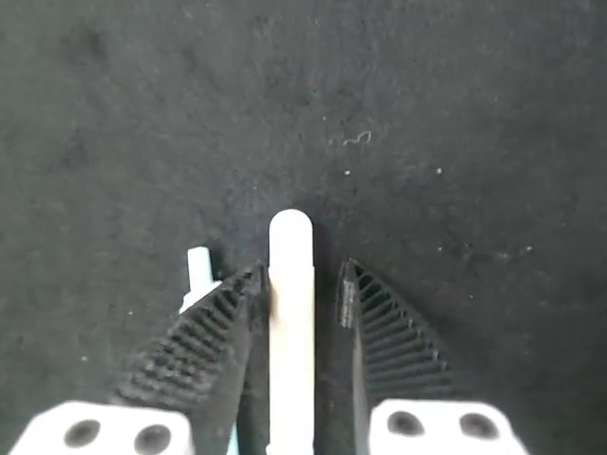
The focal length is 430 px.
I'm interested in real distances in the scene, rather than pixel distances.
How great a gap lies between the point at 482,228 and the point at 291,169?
0.055m

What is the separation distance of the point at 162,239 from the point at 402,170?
72mm

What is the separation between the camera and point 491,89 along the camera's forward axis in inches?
4.54

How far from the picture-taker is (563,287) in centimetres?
12.0

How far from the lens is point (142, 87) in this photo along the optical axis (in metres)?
0.123

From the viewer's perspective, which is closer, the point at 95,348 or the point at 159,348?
the point at 159,348

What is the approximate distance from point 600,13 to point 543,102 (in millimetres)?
26

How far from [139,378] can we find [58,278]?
63 millimetres

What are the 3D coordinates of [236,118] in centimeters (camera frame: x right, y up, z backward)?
(-1.9, 3.1, -12.2)

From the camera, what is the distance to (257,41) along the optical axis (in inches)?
4.66

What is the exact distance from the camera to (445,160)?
4.66 inches

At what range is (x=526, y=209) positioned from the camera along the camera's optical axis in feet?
0.388

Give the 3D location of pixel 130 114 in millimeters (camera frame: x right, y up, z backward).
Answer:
(-49, 32, -124)

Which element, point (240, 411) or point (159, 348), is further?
point (240, 411)

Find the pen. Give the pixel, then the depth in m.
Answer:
(291, 314), 0.121 m

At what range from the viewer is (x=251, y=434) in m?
0.135

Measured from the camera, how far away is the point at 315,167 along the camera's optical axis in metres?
0.122
